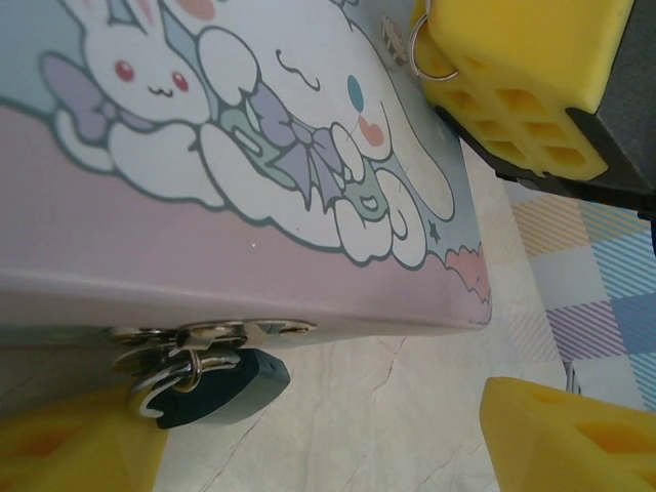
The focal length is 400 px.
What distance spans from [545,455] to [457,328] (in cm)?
3.3

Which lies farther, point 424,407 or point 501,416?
point 424,407

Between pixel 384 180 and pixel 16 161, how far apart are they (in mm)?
62

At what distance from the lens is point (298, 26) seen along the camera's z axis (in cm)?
6.9

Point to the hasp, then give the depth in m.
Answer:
(205, 333), 0.056 m

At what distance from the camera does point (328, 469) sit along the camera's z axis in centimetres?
15.3

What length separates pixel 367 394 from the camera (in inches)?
7.26

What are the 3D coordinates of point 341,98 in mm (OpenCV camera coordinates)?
(4, -28, 75)

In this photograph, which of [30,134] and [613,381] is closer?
[30,134]

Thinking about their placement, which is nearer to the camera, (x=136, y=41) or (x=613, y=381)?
(x=136, y=41)

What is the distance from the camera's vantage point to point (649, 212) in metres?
0.111

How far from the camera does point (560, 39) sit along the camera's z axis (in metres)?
0.075

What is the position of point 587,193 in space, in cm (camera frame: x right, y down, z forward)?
(7.8, -1.6, 11.7)

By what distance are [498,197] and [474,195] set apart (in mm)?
118

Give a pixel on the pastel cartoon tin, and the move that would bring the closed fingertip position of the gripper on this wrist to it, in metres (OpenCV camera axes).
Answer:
[256, 154], offset (-0.009, -0.047, -0.041)

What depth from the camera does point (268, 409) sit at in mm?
137

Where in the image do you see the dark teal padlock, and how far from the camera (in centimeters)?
(220,387), 7.6 centimeters

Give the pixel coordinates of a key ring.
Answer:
(419, 45)

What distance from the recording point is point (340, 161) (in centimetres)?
6.9

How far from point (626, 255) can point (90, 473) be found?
68.8 cm

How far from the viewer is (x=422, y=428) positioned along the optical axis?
0.216m
